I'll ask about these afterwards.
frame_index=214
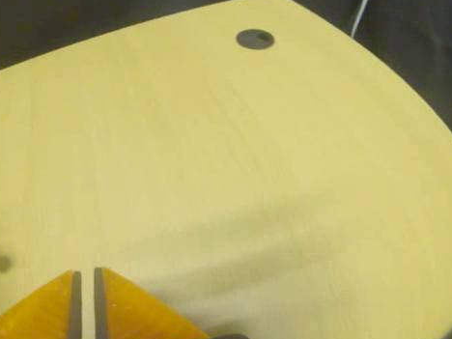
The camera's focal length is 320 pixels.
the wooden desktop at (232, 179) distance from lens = 28.6 centimeters.
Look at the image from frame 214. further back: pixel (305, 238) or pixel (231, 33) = Pixel (231, 33).
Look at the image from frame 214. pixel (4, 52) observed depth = 44.9 centimeters.
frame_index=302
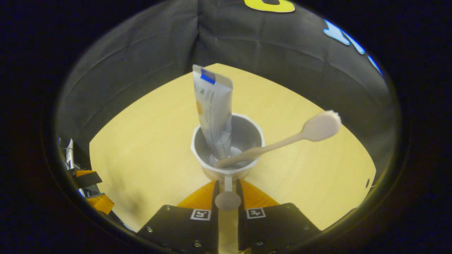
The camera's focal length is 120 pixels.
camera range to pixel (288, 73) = 37.5 centimeters.
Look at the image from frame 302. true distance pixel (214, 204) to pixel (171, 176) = 16.0 centimeters.
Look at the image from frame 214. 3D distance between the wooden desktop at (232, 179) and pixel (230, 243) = 6.6 centimeters.
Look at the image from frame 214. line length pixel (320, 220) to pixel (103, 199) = 19.3 centimeters.
